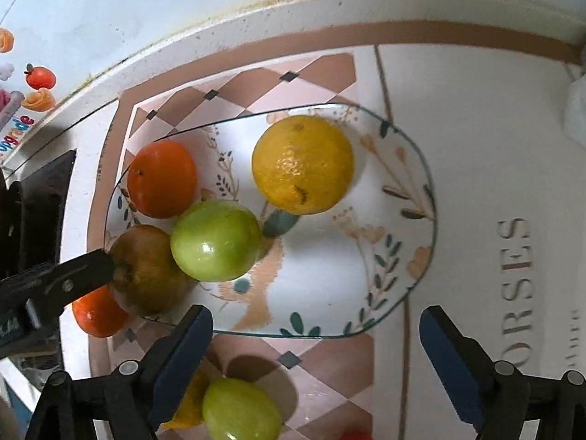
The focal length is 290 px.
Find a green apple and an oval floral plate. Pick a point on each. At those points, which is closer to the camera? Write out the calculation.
Green apple: pixel (215, 236), depth ≈ 15.5 cm
Oval floral plate: pixel (333, 272), depth ≈ 18.7 cm
Comparison: 15.5 < 18.7
Closer to the camera: green apple
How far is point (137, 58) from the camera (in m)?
0.240
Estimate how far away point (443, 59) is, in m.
0.206
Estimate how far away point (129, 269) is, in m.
0.156
